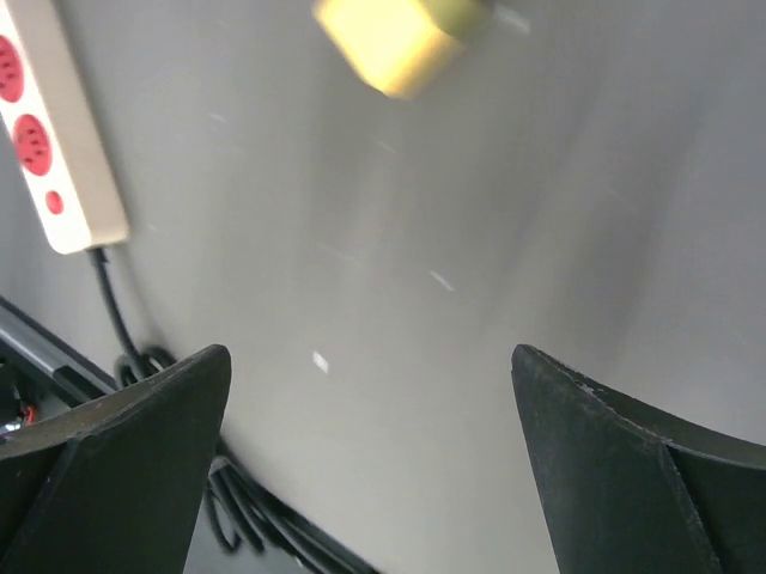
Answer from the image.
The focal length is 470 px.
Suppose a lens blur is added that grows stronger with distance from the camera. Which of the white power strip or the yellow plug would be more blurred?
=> the white power strip
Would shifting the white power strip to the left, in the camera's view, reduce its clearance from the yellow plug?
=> no
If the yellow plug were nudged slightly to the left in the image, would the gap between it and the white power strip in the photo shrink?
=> yes
